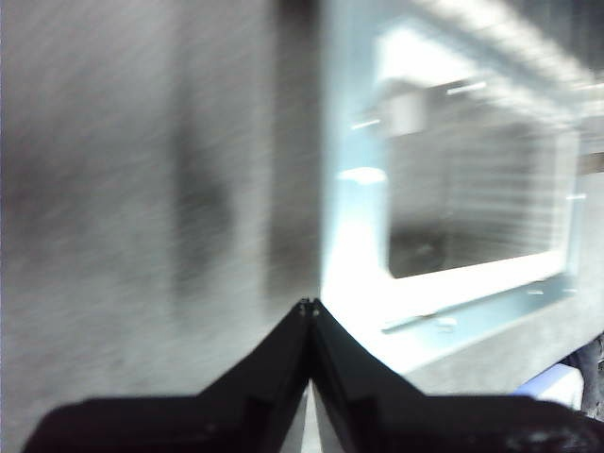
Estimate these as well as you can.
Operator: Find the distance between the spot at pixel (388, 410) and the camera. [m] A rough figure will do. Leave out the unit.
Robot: 0.05
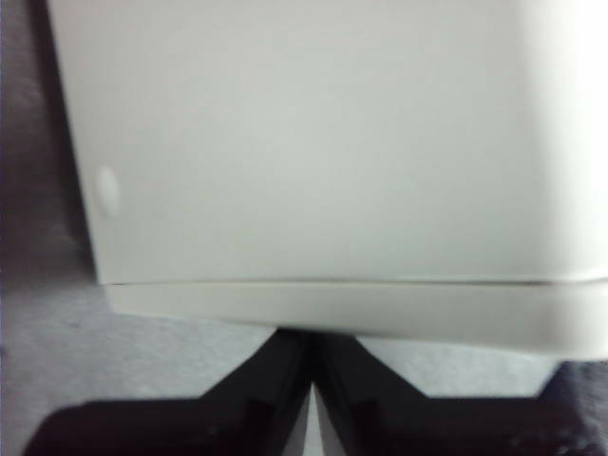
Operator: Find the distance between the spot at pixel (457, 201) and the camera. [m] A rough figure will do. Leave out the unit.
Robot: 0.07
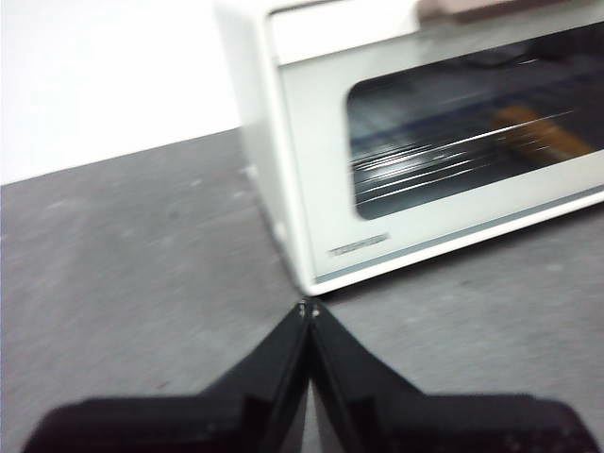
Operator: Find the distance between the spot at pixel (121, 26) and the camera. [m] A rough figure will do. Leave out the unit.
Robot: 0.61
